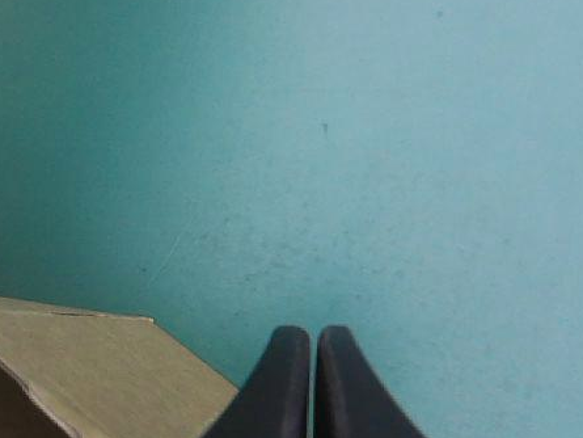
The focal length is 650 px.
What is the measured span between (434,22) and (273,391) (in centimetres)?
29.6

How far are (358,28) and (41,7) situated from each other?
0.172 metres

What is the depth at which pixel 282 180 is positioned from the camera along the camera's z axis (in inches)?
13.15

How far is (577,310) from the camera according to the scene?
1.047 feet

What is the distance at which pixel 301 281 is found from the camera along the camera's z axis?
0.325 m

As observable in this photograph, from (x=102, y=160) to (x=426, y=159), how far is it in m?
0.168

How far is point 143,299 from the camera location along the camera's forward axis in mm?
326

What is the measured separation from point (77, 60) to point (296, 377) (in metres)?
0.296

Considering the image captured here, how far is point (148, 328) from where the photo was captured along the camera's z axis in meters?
0.304

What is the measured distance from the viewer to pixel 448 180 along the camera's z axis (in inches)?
13.05

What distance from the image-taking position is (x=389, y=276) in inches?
12.76

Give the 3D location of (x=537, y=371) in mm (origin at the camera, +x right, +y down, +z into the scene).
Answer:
(119, 74, 315)

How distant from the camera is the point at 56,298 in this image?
328mm

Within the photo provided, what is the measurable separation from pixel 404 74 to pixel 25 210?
0.686 ft

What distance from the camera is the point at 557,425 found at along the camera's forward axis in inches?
12.23

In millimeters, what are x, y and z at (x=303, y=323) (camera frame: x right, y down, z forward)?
(6, 52, 322)

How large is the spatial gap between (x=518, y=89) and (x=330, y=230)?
0.124m

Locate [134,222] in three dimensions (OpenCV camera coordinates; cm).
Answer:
(-8.0, 0.2, 33.3)
